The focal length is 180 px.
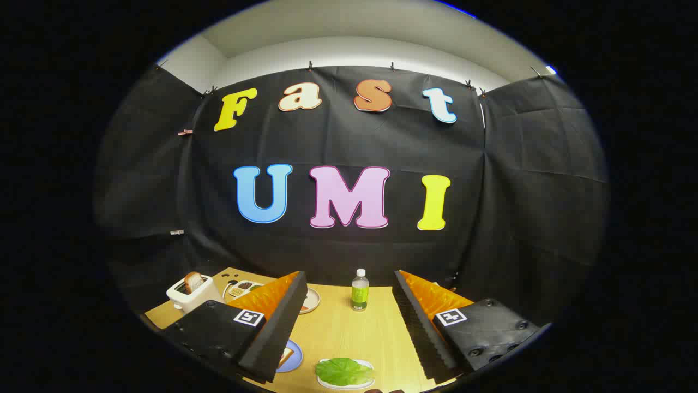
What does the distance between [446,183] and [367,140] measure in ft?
1.44

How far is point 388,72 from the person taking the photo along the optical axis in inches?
28.77

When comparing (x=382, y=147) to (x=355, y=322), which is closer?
(x=355, y=322)

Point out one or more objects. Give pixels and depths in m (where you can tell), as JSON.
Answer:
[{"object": "green label", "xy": [359, 290], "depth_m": 0.529}, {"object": "blue plate", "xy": [293, 357]}, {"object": "round plate", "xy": [312, 301], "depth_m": 0.598}, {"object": "wooden table", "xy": [349, 333], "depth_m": 0.423}, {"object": "white toaster", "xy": [193, 298]}, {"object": "white tray", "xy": [327, 385]}]

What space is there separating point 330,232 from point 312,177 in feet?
0.94

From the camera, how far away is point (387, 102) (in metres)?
0.75

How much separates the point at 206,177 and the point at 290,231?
0.64 meters

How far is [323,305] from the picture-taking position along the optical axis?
1.928 ft

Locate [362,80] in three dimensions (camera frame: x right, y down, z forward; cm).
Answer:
(4.4, -75.5, 73.7)

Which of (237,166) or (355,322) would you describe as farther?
(237,166)

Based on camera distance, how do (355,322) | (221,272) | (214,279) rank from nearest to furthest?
1. (355,322)
2. (214,279)
3. (221,272)

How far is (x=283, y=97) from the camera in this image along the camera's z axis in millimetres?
741

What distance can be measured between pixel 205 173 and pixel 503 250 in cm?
165.3

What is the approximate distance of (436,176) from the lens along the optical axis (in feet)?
2.50

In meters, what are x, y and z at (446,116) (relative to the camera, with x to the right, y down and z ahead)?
(0.484, -0.525, 0.742)

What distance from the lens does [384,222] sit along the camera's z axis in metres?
0.77

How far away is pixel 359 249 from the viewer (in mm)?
779

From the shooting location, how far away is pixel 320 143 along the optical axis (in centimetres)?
75.2
